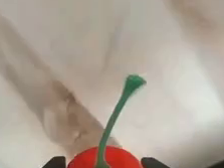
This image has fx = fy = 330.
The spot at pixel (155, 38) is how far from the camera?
12 centimetres.

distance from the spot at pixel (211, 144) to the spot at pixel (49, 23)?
9 centimetres.

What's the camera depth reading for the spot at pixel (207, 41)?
12 centimetres.

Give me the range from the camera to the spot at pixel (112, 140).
14 centimetres.

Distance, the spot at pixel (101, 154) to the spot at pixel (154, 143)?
5 centimetres.

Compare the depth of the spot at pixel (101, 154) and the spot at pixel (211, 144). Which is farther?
The spot at pixel (211, 144).

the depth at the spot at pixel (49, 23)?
11 centimetres.

